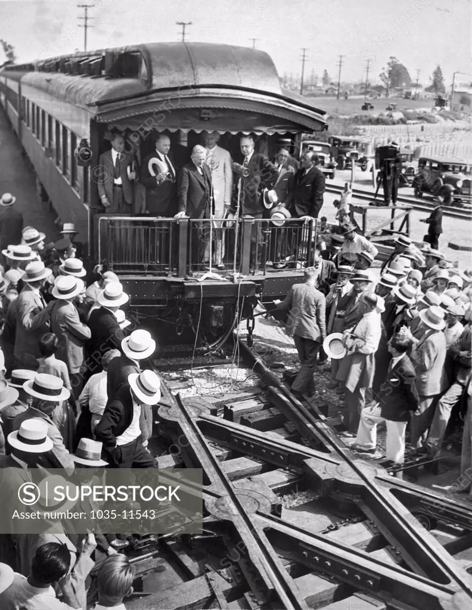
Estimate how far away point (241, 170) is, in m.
9.73
